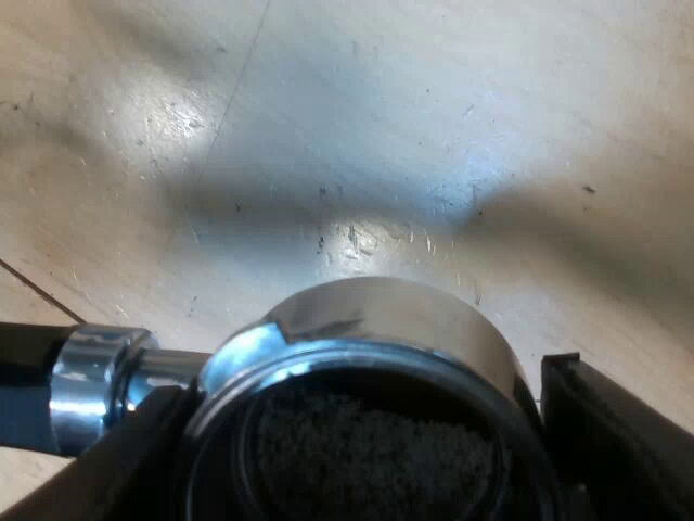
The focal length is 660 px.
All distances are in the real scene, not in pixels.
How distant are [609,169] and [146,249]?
203 millimetres

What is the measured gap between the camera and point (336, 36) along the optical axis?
0.873ft

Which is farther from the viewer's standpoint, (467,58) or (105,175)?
(105,175)

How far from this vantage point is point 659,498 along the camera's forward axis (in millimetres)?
75

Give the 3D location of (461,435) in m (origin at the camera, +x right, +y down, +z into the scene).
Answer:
(0.018, 0.028, 0.115)

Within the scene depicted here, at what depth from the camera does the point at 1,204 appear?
1.080ft

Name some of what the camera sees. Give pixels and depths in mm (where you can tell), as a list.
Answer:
- ground coffee (369, 456): 118 mm
- holder (380, 326): 99 mm
- table (380, 130): 268 mm
- collar (92, 380)

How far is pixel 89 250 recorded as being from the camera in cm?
31.9

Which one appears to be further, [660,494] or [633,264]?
[633,264]

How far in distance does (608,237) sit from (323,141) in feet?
0.389

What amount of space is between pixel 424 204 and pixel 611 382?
0.171 metres

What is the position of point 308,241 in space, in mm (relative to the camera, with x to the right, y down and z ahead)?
(-21, -13, 286)

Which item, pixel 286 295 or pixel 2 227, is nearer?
pixel 286 295

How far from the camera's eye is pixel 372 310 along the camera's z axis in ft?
0.348

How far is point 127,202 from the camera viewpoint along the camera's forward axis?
308mm

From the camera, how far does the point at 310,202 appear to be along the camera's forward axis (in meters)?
0.282

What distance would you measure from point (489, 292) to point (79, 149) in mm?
199

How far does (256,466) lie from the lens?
119 millimetres
